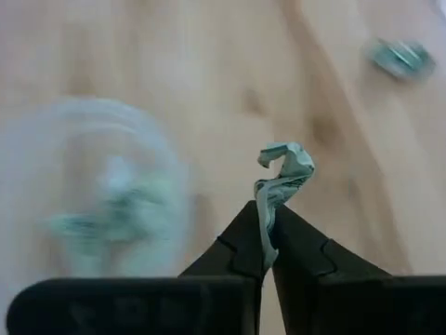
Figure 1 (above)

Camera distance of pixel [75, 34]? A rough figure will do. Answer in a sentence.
In this image, the depth of pixel [75, 34] is roughly 239 mm.
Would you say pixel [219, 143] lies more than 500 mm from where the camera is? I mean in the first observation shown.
no
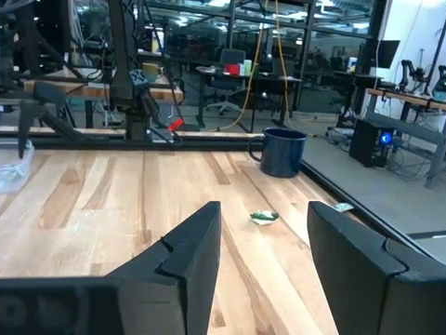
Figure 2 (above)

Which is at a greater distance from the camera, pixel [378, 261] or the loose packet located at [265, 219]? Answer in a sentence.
When pixel [378, 261] and the loose packet located at [265, 219] are compared by camera distance, the farther is the loose packet located at [265, 219].
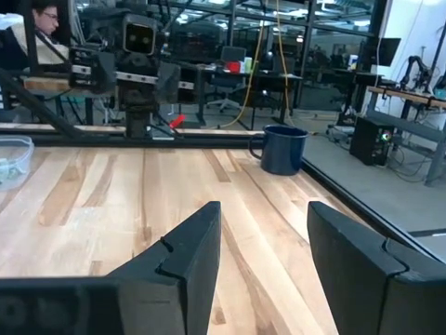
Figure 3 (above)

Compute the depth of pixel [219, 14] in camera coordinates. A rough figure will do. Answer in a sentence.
Pixel [219, 14] is at a depth of 3825 mm.
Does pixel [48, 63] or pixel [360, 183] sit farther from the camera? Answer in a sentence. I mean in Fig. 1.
Out of pixel [48, 63] and pixel [360, 183], the one further from the camera is pixel [48, 63].
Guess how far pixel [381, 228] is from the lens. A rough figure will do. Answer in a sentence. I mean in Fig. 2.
The depth of pixel [381, 228] is 442 mm.
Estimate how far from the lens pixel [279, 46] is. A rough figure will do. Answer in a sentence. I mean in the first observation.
Seen from the camera, pixel [279, 46] lies at a depth of 214 mm.
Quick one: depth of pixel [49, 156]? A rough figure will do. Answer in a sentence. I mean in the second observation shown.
From the lens, pixel [49, 156] is about 657 mm away.
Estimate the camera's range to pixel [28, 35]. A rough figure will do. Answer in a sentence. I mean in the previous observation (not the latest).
The photo places pixel [28, 35] at a depth of 1532 mm.
